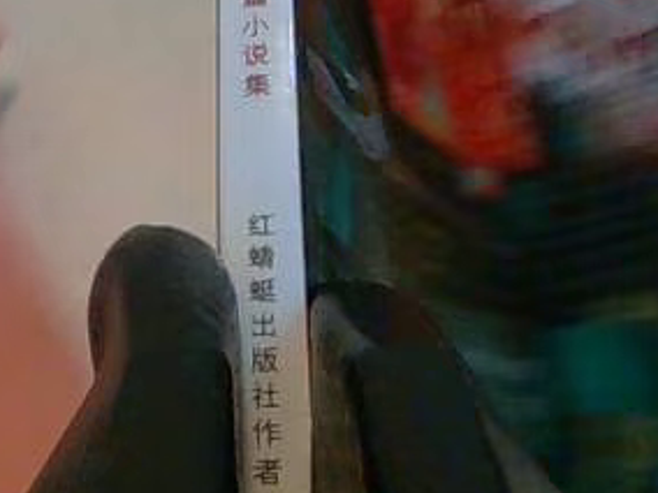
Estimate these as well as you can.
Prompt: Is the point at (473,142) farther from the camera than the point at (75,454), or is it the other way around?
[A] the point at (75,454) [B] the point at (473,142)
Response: B

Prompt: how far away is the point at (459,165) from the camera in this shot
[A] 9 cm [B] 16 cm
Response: B

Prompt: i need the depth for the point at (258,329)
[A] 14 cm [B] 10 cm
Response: B

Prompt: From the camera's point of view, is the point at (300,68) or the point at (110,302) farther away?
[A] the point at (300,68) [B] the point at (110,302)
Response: A

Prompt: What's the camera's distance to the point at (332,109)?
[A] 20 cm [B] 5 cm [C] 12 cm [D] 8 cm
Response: C

